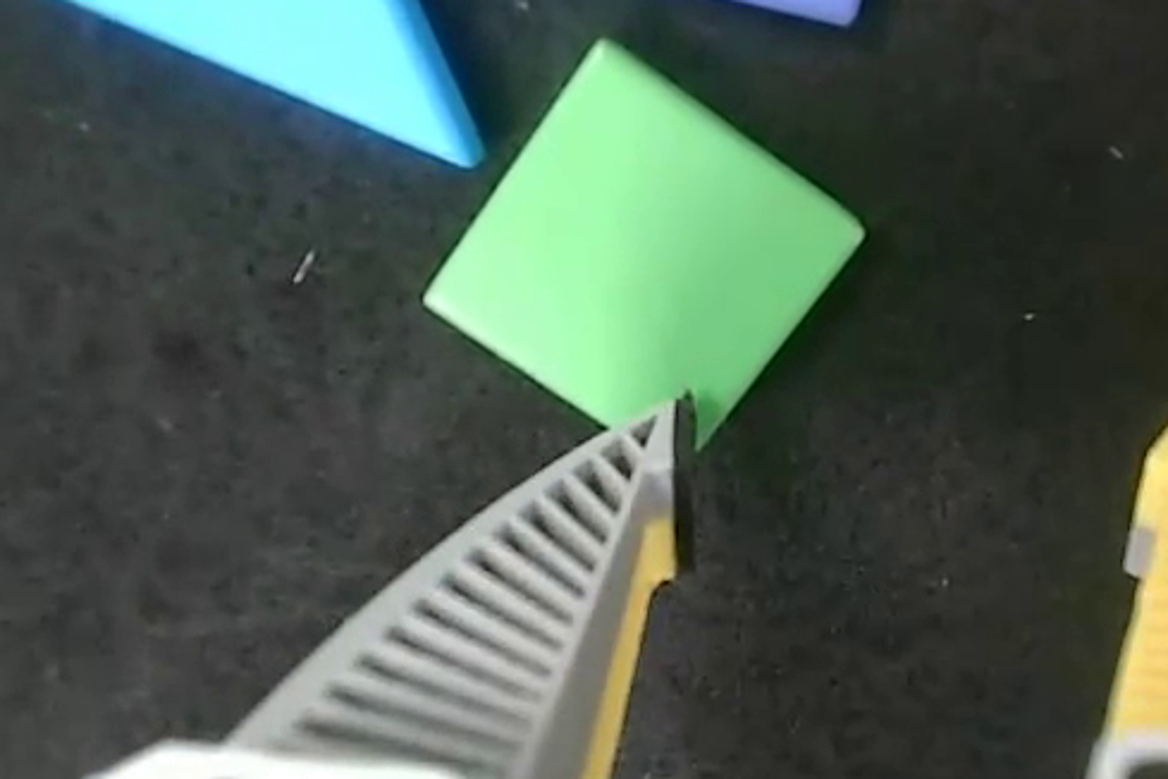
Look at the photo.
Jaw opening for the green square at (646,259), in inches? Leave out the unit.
1.4
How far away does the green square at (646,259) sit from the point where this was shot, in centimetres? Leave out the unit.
11.7
